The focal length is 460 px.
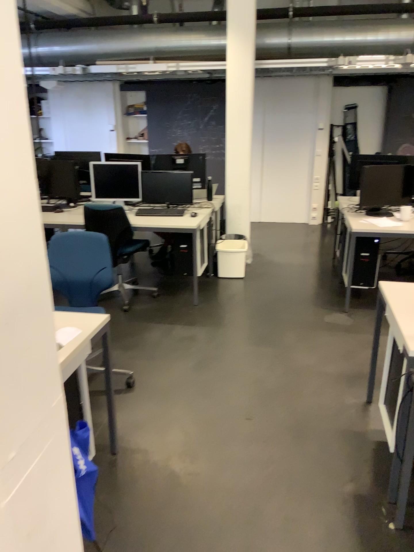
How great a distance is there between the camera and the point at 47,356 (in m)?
1.17

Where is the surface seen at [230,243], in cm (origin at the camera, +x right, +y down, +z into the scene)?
(26, -27, 479)

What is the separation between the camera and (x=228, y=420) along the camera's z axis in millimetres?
2500

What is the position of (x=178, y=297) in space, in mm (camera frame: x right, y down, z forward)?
(-250, 255, 4227)

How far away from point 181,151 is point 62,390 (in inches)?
133

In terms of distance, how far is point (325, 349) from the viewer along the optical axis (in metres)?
3.26

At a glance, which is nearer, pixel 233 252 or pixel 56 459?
pixel 56 459

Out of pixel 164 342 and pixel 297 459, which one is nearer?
pixel 297 459

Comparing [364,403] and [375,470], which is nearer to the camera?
[375,470]

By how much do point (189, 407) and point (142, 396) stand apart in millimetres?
304

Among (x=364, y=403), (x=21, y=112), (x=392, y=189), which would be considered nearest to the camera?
(x=21, y=112)

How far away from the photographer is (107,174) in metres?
4.42

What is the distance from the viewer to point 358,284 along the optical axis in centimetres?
402

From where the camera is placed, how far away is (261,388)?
2.80 metres

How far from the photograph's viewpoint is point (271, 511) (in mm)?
1899

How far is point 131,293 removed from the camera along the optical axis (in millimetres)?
4125

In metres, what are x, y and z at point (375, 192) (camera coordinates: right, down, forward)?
(1.57, -0.73, 4.26)

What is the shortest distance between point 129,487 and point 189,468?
0.95 ft

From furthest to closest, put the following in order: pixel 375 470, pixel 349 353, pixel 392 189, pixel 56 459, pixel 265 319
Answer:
pixel 392 189 → pixel 265 319 → pixel 349 353 → pixel 375 470 → pixel 56 459

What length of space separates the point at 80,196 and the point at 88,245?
6.13 ft

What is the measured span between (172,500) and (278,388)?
3.46 ft

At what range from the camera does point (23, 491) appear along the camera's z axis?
1.08m

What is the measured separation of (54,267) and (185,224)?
148 centimetres
